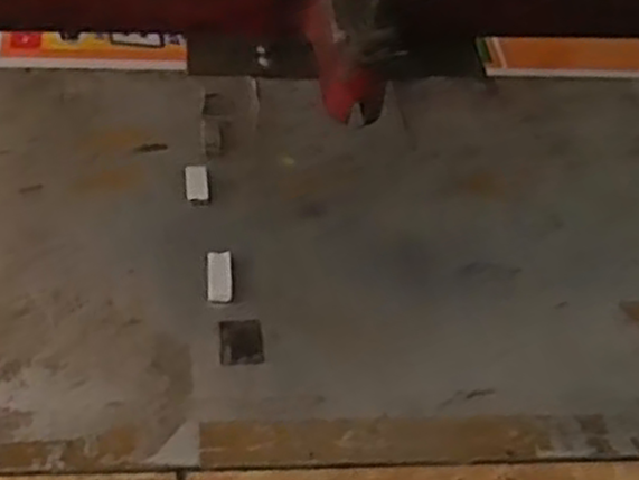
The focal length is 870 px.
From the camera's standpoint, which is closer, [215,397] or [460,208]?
[215,397]

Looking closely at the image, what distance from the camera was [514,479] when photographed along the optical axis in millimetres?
428

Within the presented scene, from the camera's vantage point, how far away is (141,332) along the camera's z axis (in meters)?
0.44

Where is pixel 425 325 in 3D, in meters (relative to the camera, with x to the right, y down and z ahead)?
(0.055, 0.044, 0.466)

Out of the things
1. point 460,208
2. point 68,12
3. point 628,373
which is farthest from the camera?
point 460,208

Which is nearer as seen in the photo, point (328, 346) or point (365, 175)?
point (328, 346)

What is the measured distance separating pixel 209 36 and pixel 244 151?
3.99 inches

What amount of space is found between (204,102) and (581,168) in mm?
237

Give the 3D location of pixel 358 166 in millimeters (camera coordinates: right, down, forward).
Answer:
(23, -45, 527)

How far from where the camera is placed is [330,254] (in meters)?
0.48

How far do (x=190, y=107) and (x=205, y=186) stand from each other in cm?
6.9

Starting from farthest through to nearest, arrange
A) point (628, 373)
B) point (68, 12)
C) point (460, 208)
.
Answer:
point (460, 208) → point (628, 373) → point (68, 12)

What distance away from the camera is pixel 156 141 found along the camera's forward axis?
0.52 meters

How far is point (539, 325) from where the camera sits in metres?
0.48

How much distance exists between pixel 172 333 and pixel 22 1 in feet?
0.60

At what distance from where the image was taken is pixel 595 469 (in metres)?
0.44

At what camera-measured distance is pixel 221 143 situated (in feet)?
1.72

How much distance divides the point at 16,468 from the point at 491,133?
1.140 feet

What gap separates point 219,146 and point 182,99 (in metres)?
0.05

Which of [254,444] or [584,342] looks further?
[584,342]

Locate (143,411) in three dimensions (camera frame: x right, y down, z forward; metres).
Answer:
(-0.084, 0.082, 0.413)

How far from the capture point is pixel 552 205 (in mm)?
532

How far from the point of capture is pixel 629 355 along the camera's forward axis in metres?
0.48
